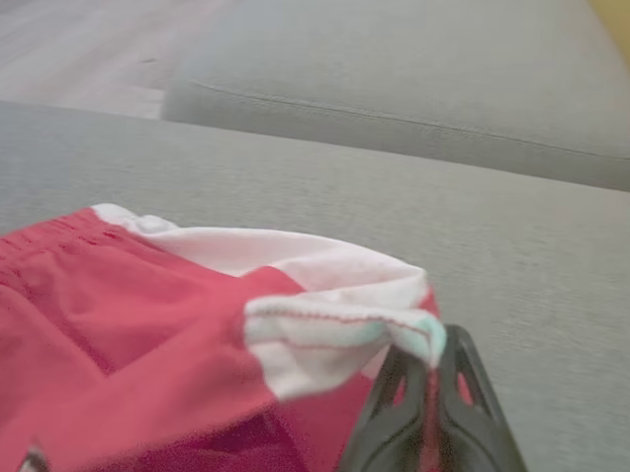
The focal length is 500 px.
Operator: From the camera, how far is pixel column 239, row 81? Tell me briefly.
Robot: Maybe 54.9 cm.
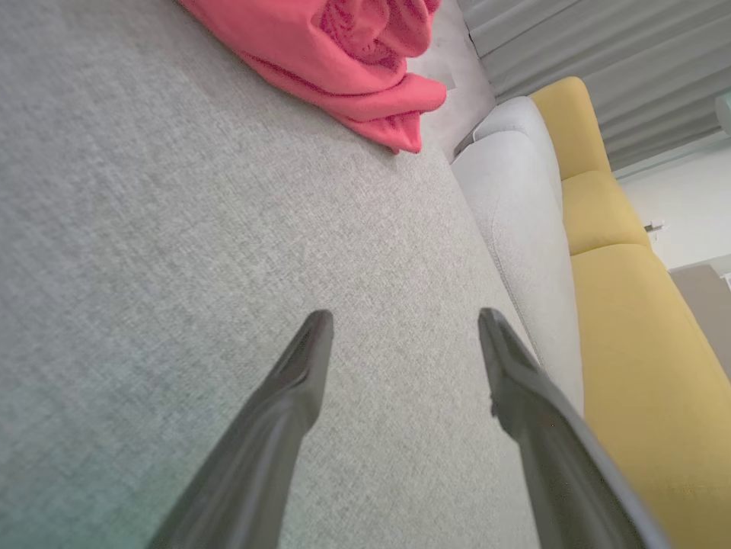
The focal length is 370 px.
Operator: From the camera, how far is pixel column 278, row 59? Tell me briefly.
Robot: Maybe 14.9 cm.
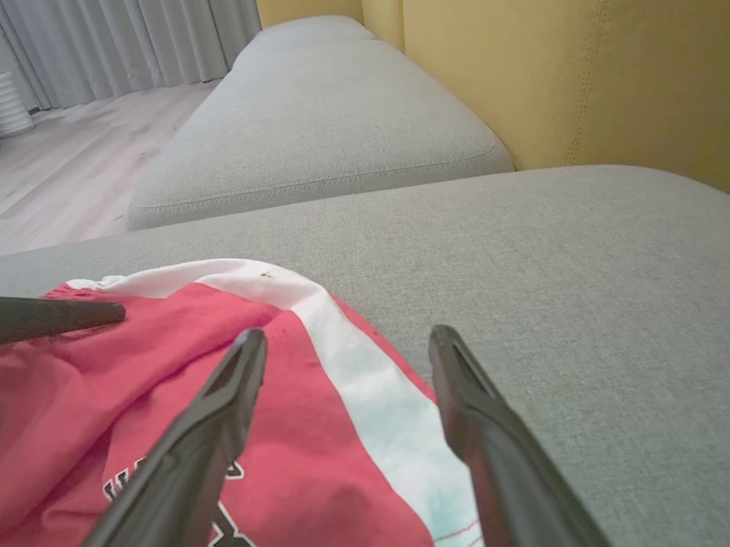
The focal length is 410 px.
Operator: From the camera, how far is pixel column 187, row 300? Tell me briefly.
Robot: Maybe 20.6 cm.
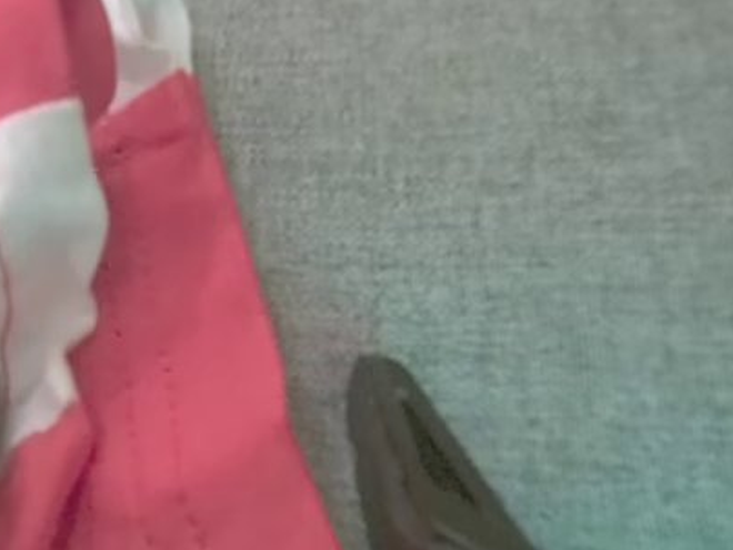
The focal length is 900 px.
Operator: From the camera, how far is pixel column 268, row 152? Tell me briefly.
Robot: Maybe 10.4 cm.
